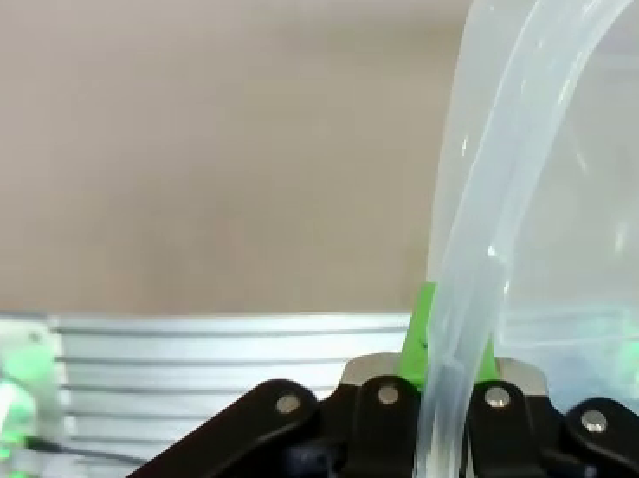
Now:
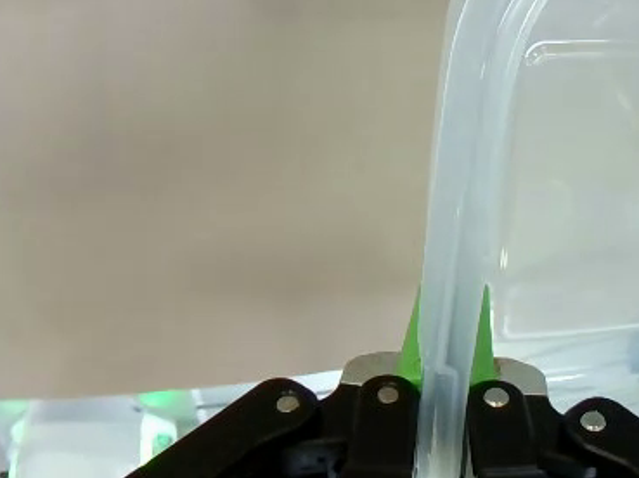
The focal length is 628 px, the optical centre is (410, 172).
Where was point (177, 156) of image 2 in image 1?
[51, 43]
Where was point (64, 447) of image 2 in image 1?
out of view
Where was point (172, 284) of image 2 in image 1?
[25, 182]
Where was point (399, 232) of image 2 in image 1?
[256, 157]
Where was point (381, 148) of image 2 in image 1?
[246, 61]
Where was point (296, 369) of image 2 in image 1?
[139, 305]
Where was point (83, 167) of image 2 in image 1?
out of view
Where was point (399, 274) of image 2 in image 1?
[254, 206]
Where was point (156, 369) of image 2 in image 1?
out of view
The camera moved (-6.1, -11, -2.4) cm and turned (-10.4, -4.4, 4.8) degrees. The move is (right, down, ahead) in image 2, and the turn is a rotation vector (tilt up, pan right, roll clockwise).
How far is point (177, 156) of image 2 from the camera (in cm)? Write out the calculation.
In image 1: (51, 43)
Lens distortion: too large to triangulate
Depth by eye ≈ 35.0 cm
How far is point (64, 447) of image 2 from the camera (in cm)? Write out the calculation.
In image 1: out of view, so can't triangulate
Depth by eye ≈ 46.2 cm
